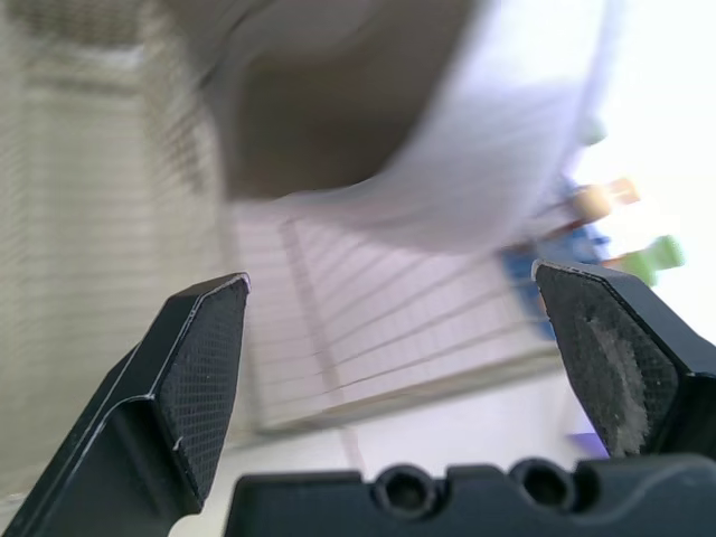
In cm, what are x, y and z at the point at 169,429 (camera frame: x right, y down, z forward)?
(-2.8, 2.3, 6.3)

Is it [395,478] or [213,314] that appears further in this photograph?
[213,314]

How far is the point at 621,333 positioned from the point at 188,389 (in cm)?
7.1

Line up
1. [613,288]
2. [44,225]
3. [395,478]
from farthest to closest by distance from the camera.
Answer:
[44,225] → [613,288] → [395,478]

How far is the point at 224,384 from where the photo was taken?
86 millimetres

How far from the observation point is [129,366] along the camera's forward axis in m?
0.06

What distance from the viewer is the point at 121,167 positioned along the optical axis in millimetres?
307

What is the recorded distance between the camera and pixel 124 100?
1.067 ft

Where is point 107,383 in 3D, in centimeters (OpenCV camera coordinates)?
(-3.6, 1.7, 6.2)

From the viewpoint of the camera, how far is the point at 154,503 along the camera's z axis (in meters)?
0.07

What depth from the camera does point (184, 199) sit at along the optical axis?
317 mm

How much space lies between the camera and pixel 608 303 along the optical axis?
0.07 meters

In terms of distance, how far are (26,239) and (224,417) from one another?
0.839ft

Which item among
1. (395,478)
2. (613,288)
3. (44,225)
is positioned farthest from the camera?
(44,225)

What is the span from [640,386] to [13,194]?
13.19 inches

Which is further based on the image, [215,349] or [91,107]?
[91,107]

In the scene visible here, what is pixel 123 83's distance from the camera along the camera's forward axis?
33.0cm

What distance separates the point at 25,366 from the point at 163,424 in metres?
0.24

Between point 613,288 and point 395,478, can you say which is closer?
point 395,478

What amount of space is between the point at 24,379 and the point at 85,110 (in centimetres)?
18.9

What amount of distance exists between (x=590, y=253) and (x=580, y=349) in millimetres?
362

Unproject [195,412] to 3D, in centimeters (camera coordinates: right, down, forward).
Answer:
(-2.7, 2.3, 7.1)

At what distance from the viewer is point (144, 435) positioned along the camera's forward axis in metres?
0.06
